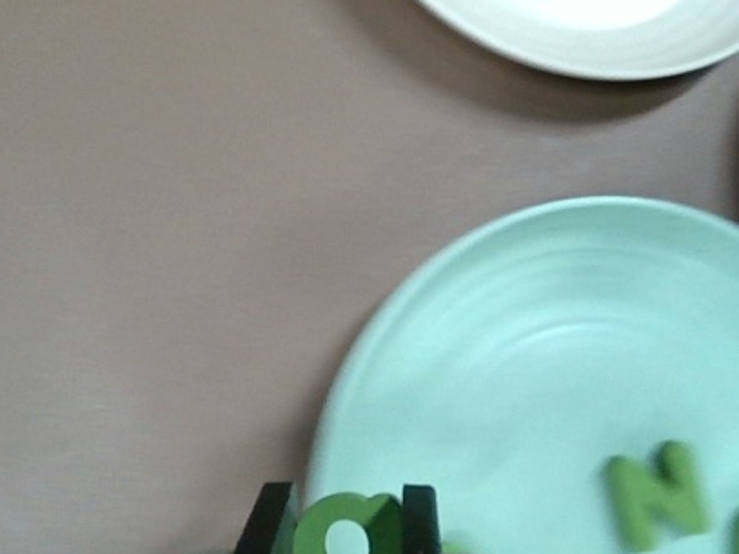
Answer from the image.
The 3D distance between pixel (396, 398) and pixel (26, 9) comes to 18.2 cm.
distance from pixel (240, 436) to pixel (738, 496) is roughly 17.6 cm
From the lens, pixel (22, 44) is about 24.1 cm away.
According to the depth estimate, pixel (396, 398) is 22.6 cm from the camera.
